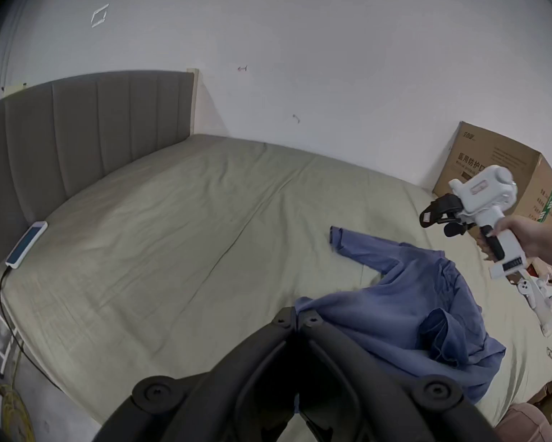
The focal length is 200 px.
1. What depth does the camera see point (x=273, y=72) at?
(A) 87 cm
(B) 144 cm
(A)
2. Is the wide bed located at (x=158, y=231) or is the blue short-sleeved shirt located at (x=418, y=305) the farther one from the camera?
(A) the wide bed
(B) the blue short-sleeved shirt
(A)
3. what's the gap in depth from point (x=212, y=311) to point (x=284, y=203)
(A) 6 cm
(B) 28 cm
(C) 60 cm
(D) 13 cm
(B)
